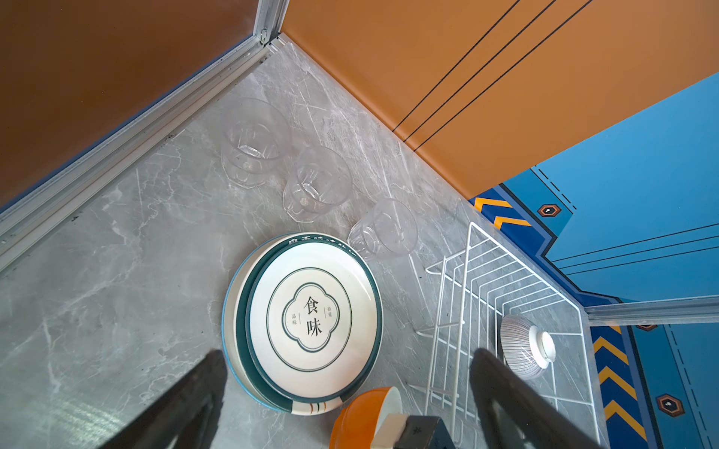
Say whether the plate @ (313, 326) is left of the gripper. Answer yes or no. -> Yes.
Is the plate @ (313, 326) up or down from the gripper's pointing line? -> Down.
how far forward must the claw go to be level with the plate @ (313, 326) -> 170 millimeters.
